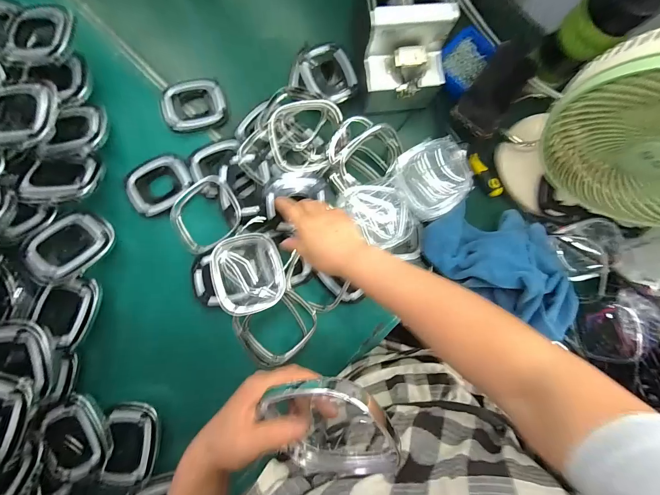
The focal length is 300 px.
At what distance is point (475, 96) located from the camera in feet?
2.562

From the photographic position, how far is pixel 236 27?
85.7 cm

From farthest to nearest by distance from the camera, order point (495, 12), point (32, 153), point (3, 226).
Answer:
point (495, 12) > point (32, 153) > point (3, 226)

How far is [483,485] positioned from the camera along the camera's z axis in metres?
0.200

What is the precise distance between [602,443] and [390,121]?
0.548 metres

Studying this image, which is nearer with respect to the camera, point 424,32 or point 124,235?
point 424,32

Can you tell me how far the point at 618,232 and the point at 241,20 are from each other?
1.026 meters

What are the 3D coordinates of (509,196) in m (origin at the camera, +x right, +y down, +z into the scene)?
(0.328, -0.092, 0.549)

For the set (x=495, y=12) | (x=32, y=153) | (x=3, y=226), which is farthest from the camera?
(x=495, y=12)

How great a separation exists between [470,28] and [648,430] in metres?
0.620

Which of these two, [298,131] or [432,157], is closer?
[432,157]

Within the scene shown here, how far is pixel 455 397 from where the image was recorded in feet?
1.186

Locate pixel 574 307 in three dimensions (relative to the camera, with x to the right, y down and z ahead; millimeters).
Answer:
(409, 100, 503)

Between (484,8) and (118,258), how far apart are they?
0.870 metres

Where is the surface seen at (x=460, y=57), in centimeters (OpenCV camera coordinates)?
(24.6, -35.6, 56.4)

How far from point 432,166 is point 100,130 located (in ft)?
1.766

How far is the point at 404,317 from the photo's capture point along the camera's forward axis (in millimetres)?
314

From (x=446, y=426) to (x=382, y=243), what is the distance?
0.891ft

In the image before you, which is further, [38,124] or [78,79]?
[78,79]

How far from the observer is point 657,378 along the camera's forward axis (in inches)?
18.71

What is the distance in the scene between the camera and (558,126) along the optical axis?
1.228 ft

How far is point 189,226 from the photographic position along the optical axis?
1.718 feet

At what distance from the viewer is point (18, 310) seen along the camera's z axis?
44.6 centimetres
